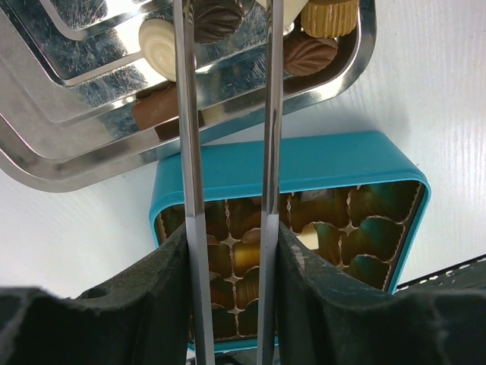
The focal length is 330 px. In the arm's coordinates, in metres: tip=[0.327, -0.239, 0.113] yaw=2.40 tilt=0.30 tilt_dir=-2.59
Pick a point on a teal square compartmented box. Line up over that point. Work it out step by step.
Teal square compartmented box: pixel (325, 182)
Where the gripper would land: (222, 135)
Offset right in the image ≈ 0.060 m
Offset up in the image ≈ -0.012 m
Image right, in the arm's axes = (cos(yaw), sin(yaw)) = (cos(2.40), sin(2.40)) = (-0.737, 0.675)
Image up, in the arm's axes = (-sin(yaw), cos(yaw)) = (-0.675, -0.737)
Move = offset right × image right + offset up × image up = 0.060 × (-0.737, 0.675) + (-0.012) × (-0.675, -0.737) = (-0.036, 0.049) m
New position = tip + move = (0.327, -0.239) + (-0.036, 0.049) = (0.291, -0.190) m
Length of the move = √((-0.036)² + 0.049²) = 0.061 m
Lined up to begin with (within 0.02 m)? 0.061 ≥ 0.02, so no
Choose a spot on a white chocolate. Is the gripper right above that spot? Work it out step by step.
White chocolate: pixel (155, 32)
Where the gripper would land: (222, 135)
Offset right in the image ≈ -0.035 m
Offset up in the image ≈ 0.067 m
Image right, in the arm's axes = (cos(yaw), sin(yaw)) = (cos(2.40), sin(2.40)) = (-0.737, 0.675)
Image up, in the arm's axes = (-sin(yaw), cos(yaw)) = (-0.675, -0.737)
Move = offset right × image right + offset up × image up = -0.035 × (-0.737, 0.675) + 0.067 × (-0.675, -0.737) = (-0.019, -0.073) m
New position = tip + move = (0.327, -0.239) + (-0.019, -0.073) = (0.308, -0.312) m
Length of the move = √((-0.019)² + (-0.073)²) = 0.075 m
Lined up (within 0.02 m)? 0.075 ≥ 0.02, so no
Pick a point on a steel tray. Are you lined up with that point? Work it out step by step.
Steel tray: pixel (36, 84)
Where the gripper would land: (222, 135)
Offset right in the image ≈ -0.114 m
Offset up in the image ≈ 0.037 m
Image right, in the arm's axes = (cos(yaw), sin(yaw)) = (cos(2.40), sin(2.40)) = (-0.737, 0.675)
Image up, in the arm's axes = (-sin(yaw), cos(yaw)) = (-0.675, -0.737)
Move = offset right × image right + offset up × image up = -0.114 × (-0.737, 0.675) + 0.037 × (-0.675, -0.737) = (0.059, -0.104) m
New position = tip + move = (0.327, -0.239) + (0.059, -0.104) = (0.386, -0.343) m
Length of the move = √(0.059² + (-0.104)²) = 0.120 m
Lined up (within 0.02 m)? 0.120 ≥ 0.02, so no
